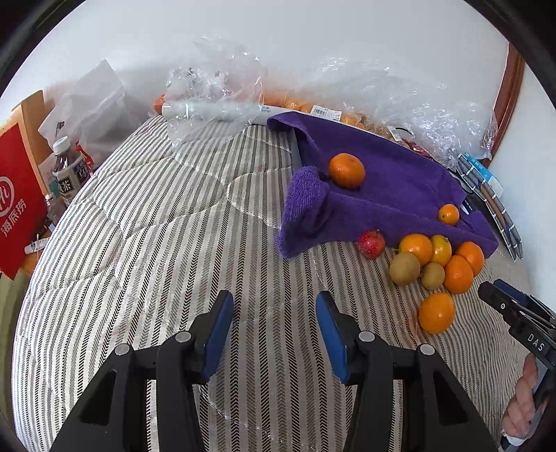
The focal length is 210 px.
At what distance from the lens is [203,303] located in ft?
0.399

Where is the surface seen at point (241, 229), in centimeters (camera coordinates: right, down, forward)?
(-2.6, -0.9, 16.4)

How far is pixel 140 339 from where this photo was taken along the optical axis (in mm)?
96

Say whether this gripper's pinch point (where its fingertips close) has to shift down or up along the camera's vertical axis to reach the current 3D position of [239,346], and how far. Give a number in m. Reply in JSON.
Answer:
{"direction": "down", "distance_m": 0.024}

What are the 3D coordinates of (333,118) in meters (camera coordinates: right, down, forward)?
(0.109, -0.230, 0.342)

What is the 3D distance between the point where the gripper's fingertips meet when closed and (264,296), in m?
0.006

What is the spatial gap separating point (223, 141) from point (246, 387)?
0.880ft

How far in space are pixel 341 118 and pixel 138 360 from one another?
16.98 inches

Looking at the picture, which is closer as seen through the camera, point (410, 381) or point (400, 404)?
point (410, 381)

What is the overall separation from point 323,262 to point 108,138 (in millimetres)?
459

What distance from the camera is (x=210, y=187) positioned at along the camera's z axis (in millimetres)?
192

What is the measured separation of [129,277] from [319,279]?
132mm

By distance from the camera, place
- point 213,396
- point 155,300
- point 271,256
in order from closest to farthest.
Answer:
point 213,396 < point 155,300 < point 271,256

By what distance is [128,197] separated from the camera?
0.538ft

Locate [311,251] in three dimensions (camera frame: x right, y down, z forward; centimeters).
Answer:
(2.8, 0.8, 16.3)

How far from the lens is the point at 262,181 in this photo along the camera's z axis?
0.208 metres

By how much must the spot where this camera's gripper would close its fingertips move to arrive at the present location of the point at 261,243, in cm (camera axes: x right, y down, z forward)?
(-1.0, -3.3, 2.7)

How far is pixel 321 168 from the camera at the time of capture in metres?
0.215

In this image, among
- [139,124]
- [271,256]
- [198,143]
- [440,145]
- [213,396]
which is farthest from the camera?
[139,124]

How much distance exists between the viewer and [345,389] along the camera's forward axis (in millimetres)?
97

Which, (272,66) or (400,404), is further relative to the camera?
(272,66)

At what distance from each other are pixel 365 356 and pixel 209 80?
34.5cm

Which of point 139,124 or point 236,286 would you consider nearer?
point 236,286

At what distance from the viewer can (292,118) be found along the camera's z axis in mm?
252

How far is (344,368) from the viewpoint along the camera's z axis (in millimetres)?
66

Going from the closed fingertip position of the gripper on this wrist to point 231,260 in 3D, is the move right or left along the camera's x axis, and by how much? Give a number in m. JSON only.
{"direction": "left", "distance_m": 0.029}

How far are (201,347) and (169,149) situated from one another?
0.798ft
